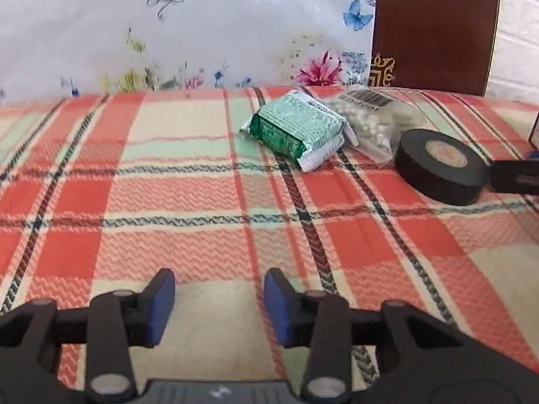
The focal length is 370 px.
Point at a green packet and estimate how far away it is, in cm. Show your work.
Pixel: (295, 129)
Edges: (262, 104), (335, 153)
Apparent size = sqrt((335 - 262)**2 + (153 - 104)**2) = 88 px
Real size ~ 6.1 cm
Depth = focal length * real size / apparent size = 370 * 6.1 / 88 = 25.6 cm
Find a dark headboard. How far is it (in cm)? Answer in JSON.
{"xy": [439, 1], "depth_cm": 33.9}
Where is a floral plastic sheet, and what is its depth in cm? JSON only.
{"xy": [158, 1], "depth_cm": 33.0}
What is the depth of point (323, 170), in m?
0.236
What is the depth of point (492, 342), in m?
0.121
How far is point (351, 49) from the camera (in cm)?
37.2
